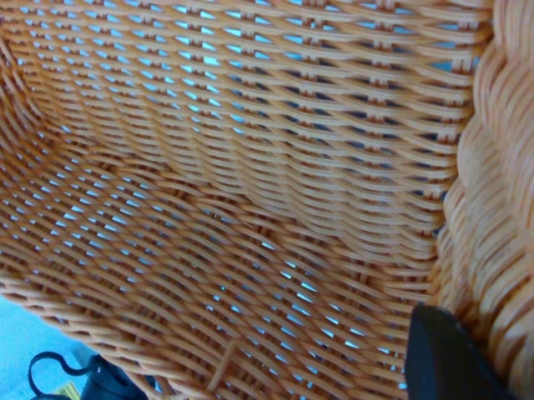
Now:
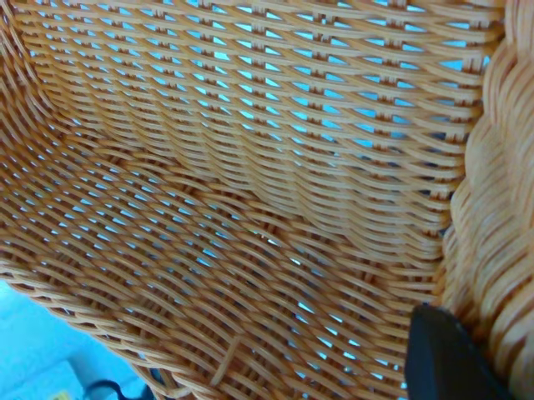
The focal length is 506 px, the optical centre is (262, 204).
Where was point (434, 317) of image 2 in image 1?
on the gripper
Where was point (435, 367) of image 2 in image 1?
on the gripper
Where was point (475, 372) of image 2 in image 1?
on the gripper
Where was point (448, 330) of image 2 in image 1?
on the gripper
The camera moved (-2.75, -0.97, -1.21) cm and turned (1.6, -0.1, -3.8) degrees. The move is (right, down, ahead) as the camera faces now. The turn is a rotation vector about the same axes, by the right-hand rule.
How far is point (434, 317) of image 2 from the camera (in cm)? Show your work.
In image 1: it moves with the camera, so can't triangulate
Depth by eye ≈ 11.4 cm
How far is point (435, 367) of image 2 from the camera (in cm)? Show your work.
In image 1: it moves with the camera, so can't triangulate
Depth by eye ≈ 9.6 cm
